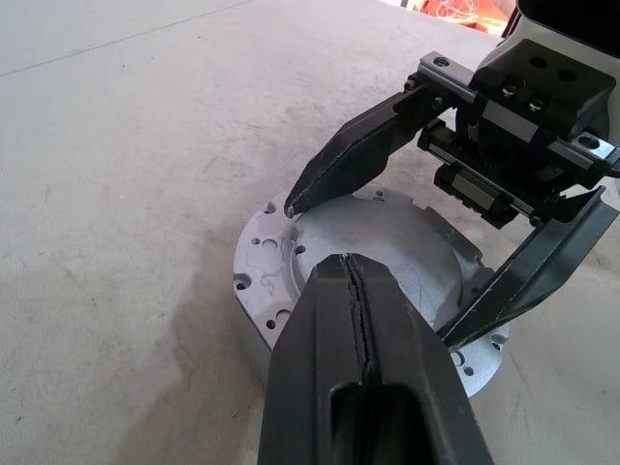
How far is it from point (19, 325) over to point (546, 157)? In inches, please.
Somewhere around 7 in.

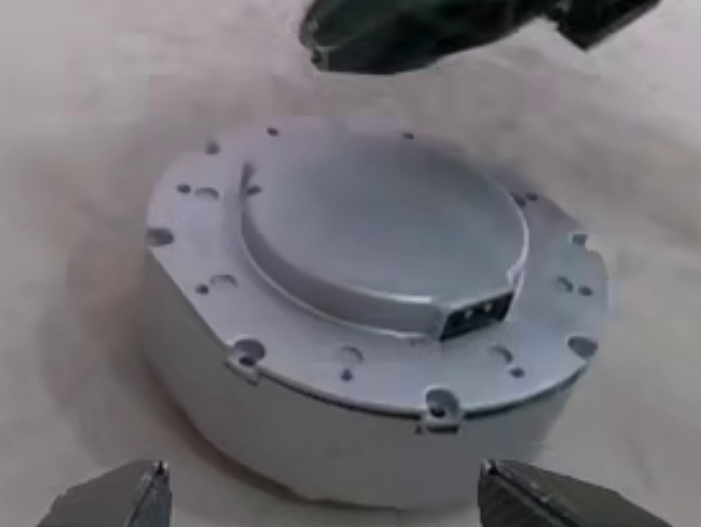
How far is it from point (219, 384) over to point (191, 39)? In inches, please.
Somewhere around 6 in.

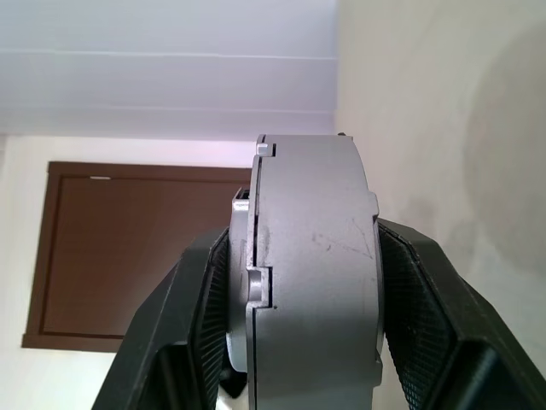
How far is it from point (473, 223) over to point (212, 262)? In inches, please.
Somewhere around 7 in.

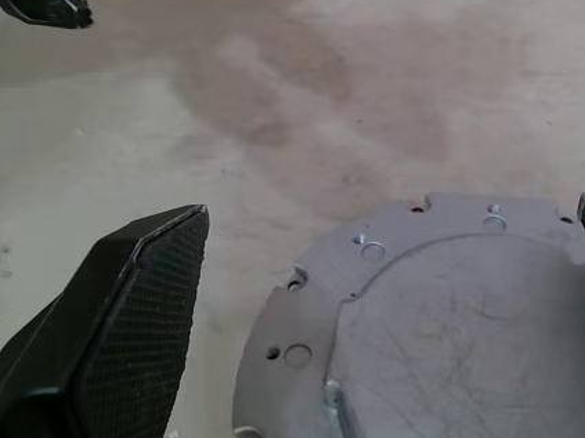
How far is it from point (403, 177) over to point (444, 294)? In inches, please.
Somewhere around 3 in.

